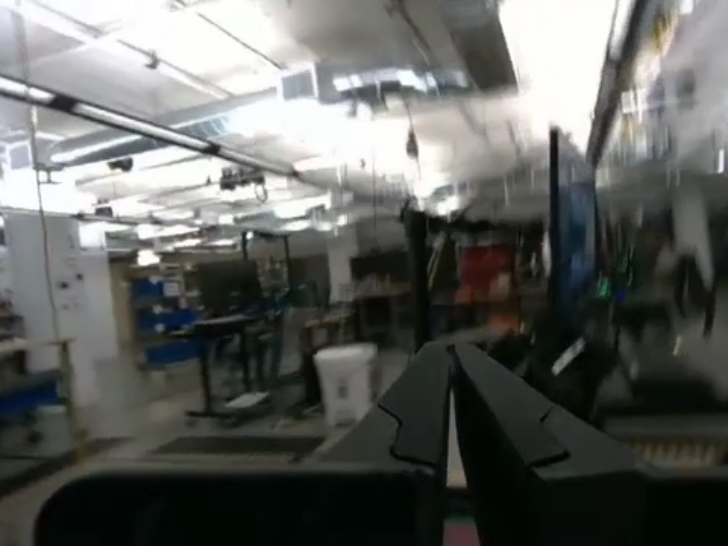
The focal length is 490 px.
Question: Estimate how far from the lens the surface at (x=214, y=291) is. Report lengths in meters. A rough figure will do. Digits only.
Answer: 4.6

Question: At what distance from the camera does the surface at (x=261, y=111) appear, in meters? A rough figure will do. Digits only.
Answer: 4.1

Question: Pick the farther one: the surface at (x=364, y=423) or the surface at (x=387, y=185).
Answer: surface at (x=387, y=185)

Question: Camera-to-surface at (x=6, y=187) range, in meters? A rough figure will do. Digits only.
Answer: 4.8

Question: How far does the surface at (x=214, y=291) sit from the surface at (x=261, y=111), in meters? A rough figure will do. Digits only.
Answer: 1.7

